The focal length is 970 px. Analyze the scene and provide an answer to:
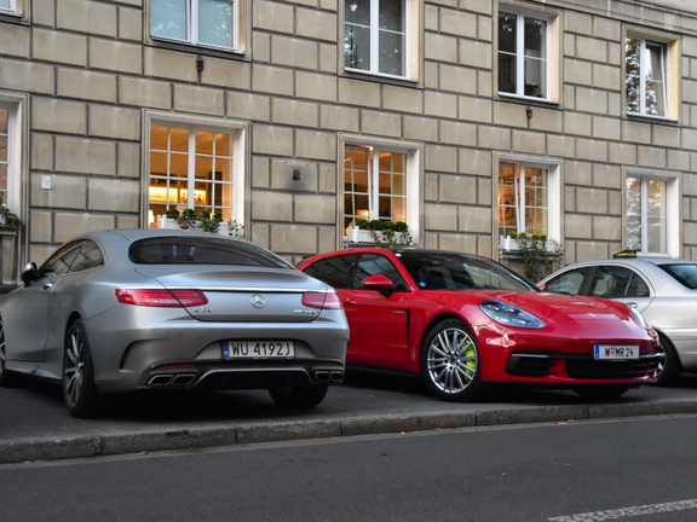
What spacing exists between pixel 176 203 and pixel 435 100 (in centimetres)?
540

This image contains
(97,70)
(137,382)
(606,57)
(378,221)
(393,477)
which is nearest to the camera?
(393,477)

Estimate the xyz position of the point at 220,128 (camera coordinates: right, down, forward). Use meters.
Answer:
(-2.04, -2.12, 15.54)

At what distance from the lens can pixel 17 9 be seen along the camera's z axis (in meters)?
13.7

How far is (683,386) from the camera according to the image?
11131 millimetres

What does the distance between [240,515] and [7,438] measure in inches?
87.8

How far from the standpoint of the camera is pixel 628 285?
37.2ft

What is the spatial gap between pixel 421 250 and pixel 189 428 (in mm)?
4290

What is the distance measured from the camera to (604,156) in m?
20.1

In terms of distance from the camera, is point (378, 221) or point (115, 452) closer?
point (115, 452)

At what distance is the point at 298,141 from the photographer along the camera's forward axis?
1610 cm

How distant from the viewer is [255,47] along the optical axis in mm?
15762

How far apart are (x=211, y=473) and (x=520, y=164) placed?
48.0ft

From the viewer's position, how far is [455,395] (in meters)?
8.77

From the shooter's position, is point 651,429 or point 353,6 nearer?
point 651,429

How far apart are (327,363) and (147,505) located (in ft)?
8.89

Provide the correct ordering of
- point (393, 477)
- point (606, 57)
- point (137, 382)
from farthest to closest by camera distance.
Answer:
point (606, 57)
point (137, 382)
point (393, 477)

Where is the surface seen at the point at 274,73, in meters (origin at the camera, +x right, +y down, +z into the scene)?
(-1.22, -3.08, 15.91)

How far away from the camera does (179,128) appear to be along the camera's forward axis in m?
15.4

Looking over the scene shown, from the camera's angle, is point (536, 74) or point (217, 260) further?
point (536, 74)

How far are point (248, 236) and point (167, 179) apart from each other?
154 centimetres

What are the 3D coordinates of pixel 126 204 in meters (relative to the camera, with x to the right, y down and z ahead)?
(-3.29, -0.83, 14.39)

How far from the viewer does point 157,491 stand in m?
5.19
